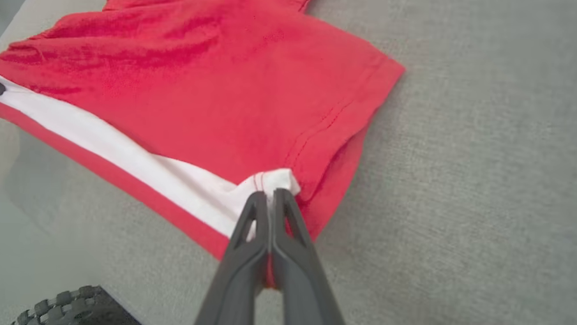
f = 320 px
1. Am I right that the point at x=83, y=221 is closer to the camera than the point at x=219, y=142, or not?
A) Yes
B) No
B
2. What depth would a depth sensor at the camera report for the garment @ x=214, y=63?
A) 9.6 centimetres
B) 19.3 centimetres
B
3. Could you estimate how far the point at x=542, y=155 is from the camera?
A) 3.0 centimetres
B) 1.4 centimetres
C) 13.6 centimetres
D) 6.4 centimetres
C
4. What's the straight distance from the garment @ x=214, y=63 over to the point at x=246, y=100?
A) 8.5 centimetres
B) 3.9 centimetres
B
5. Identify the one closer to the camera: the point at x=450, y=130 or the point at x=246, y=100.
A) the point at x=246, y=100
B) the point at x=450, y=130
B
6. Estimate the camera's range to the point at x=126, y=14.
A) 34.0 centimetres
B) 22.2 centimetres
B
